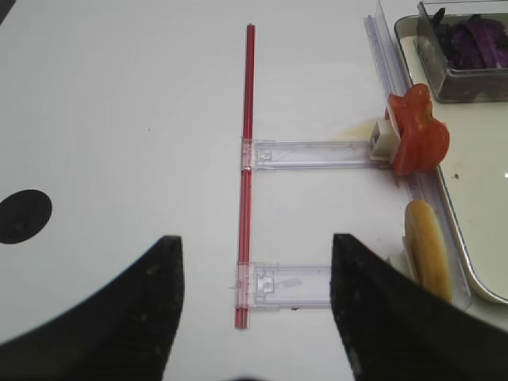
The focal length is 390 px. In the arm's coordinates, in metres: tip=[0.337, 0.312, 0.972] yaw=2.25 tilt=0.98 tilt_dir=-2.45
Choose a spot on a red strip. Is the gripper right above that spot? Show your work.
Red strip: at (246, 188)
Going straight down, the gripper lands at: (260, 370)
Error right in the picture ≈ -0.012 m
Error up in the picture ≈ 0.164 m
Picture right, in the arm's axes = (cos(yaw), sin(yaw)) = (cos(2.25), sin(2.25)) = (-0.628, 0.778)
Picture up, in the arm's axes = (-sin(yaw), cos(yaw)) = (-0.778, -0.628)
Move = error right × picture right + error up × picture up = -0.012 × (-0.628, 0.778) + 0.164 × (-0.778, -0.628) = (-0.120, -0.112) m
New position = tip + move = (0.337, 0.312) + (-0.120, -0.112) = (0.217, 0.200) m
Distance to move = √((-0.120)² + (-0.112)²) = 0.164 m
Lined up (within 0.02 m)? 0.164 ≥ 0.02, so no
